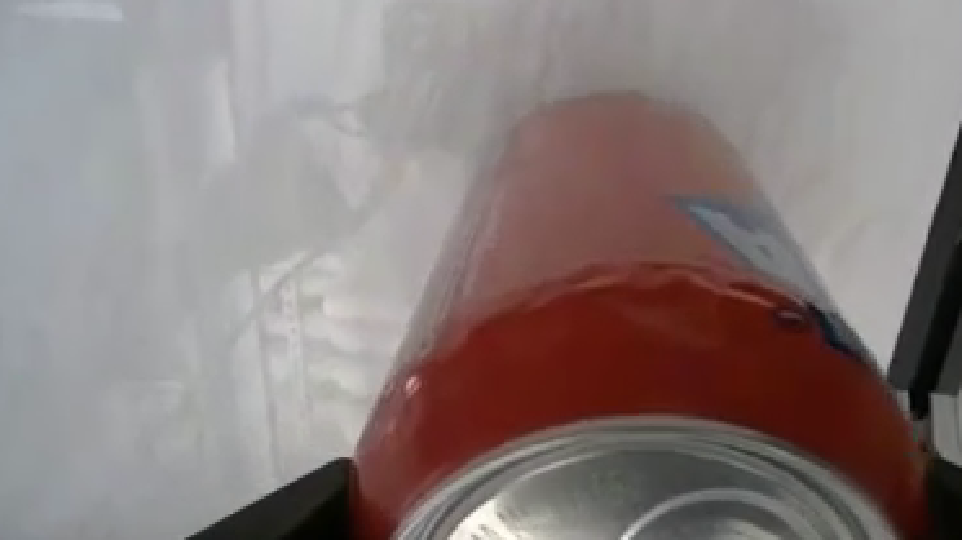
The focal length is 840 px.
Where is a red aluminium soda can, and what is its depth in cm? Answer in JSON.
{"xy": [640, 502], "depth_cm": 8.6}
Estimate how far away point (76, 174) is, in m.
0.19
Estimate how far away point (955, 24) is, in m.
0.18
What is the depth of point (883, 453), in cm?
9.1
